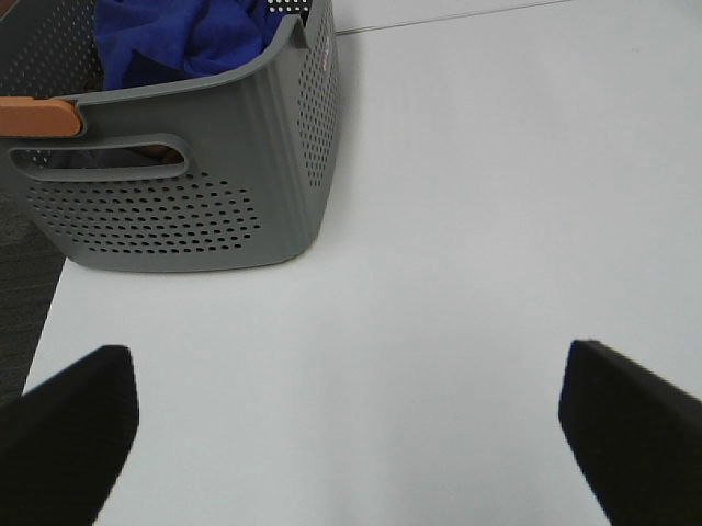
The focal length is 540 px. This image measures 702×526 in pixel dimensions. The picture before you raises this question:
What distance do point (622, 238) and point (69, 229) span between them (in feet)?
1.451

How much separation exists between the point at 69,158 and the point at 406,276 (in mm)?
274

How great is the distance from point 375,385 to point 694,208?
306mm

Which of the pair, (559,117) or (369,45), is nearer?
(559,117)

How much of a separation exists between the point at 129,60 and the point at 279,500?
0.385 meters

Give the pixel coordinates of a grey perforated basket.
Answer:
[187, 208]

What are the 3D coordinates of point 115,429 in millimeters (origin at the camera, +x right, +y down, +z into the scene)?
(-47, 38, 110)

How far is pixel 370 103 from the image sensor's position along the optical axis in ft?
1.956

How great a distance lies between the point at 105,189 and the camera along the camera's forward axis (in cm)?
38.0

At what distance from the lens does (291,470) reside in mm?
354

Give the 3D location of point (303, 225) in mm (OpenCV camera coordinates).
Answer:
(-38, -12, 443)

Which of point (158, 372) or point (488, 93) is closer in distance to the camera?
point (158, 372)

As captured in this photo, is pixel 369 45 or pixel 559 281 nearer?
pixel 559 281

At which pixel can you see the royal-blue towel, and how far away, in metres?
(181, 38), 0.519 metres

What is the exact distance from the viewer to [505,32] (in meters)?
0.657

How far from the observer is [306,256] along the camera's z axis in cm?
46.6

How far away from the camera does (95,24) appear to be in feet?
1.850

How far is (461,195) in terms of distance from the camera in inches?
19.42

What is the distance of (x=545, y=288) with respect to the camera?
0.419 meters
